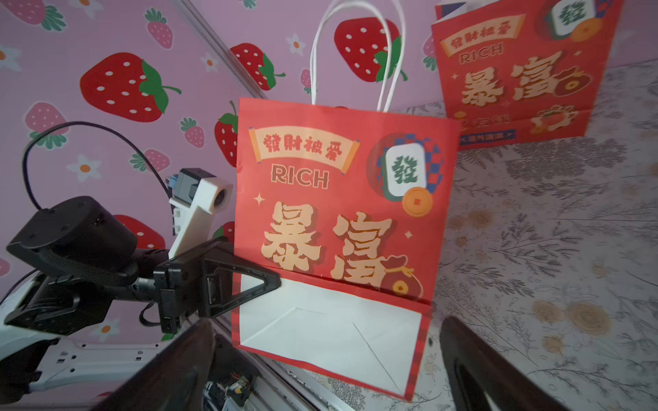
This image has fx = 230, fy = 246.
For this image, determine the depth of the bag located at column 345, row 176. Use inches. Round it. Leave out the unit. 8
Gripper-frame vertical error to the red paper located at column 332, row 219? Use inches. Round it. down: 1
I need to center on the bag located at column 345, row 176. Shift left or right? right
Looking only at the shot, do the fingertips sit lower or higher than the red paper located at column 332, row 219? Lower.
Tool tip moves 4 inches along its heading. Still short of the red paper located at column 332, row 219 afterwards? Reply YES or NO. YES.
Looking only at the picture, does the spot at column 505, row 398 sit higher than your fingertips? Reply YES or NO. NO.
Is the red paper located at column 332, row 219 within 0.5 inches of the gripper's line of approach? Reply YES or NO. NO.
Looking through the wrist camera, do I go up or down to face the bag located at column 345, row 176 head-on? up
